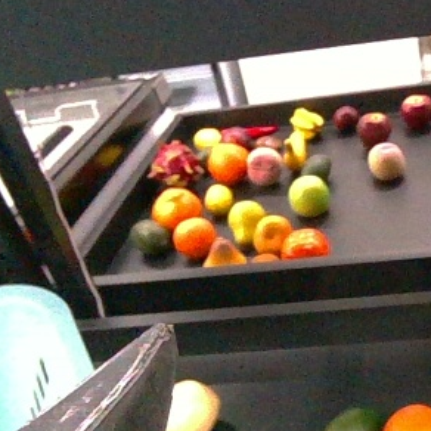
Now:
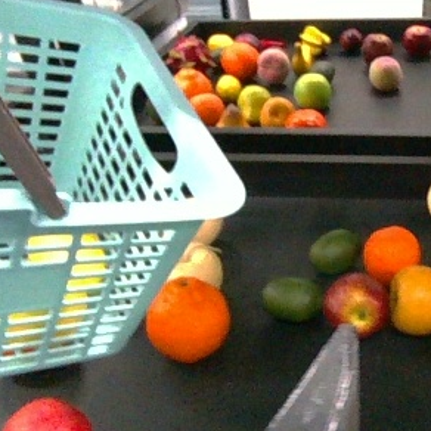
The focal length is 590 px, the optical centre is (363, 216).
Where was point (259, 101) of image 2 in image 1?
[251, 220]
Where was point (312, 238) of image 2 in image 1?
[323, 414]
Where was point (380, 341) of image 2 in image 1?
out of view
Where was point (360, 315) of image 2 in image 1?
out of view
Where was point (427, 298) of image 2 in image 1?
out of view
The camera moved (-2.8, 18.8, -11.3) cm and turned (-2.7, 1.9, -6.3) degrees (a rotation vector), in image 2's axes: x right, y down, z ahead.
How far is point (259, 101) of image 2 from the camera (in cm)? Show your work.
Same point in image 1: (251, 220)
Lens distortion: small
With the camera's turn undone = (251, 220) rotated by (2.7, -1.9, 6.3) degrees = (232, 179)
Parallax in y = 179 − 101 = 78 px
Pixels from centre = 179 − 216 = -37 px
Depth = (focal length × move down − pixels from centre × move ahead) / parallax = (590 × 18.8 − (-37) × (-11.3)) / 78 = (11092 − 418.1) / 78 = 10673.9 / 78 = 136.8 cm
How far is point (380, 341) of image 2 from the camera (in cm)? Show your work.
Same point in image 1: out of view, so can't triangulate
Depth ≈ 73.4 cm
